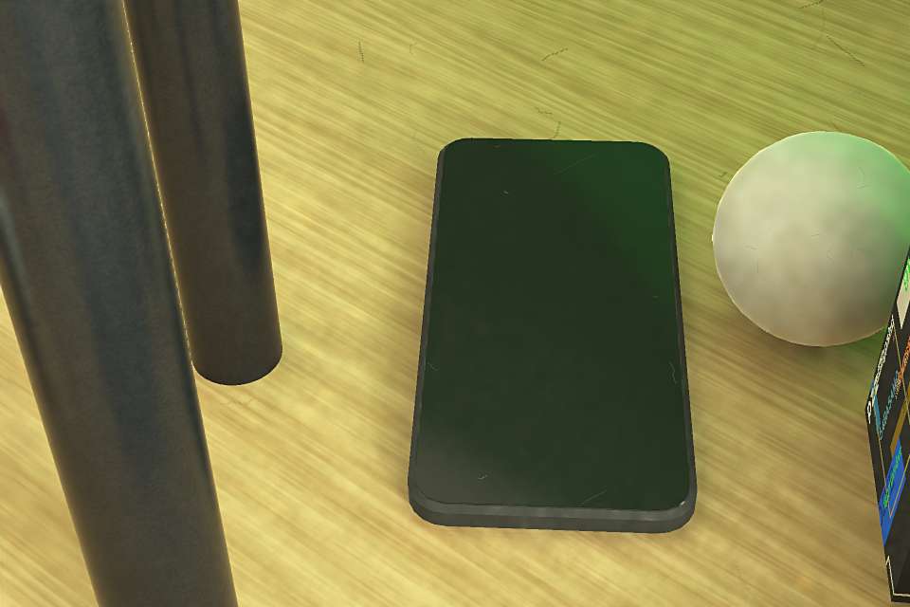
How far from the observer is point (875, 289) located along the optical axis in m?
0.370

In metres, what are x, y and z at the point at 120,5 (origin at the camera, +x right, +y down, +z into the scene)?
(-0.042, -0.038, 0.188)

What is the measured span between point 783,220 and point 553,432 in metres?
0.078

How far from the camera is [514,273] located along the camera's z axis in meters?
0.414

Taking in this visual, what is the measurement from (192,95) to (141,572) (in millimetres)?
122

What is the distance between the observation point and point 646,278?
413 millimetres

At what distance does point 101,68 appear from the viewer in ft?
0.610

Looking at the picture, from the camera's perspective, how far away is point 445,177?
445 mm

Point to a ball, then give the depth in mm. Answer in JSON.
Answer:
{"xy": [815, 237], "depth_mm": 366}

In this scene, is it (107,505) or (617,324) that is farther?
(617,324)

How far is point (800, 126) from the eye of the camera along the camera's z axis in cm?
47.5

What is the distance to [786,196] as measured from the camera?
0.371 metres

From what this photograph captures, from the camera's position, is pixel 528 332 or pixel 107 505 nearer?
pixel 107 505

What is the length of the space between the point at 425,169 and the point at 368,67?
0.058m

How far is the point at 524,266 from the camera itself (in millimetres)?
416

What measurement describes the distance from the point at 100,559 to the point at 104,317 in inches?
2.32

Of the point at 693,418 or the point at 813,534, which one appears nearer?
the point at 813,534

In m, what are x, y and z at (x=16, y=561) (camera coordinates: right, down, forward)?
(-0.105, 0.062, 0.355)
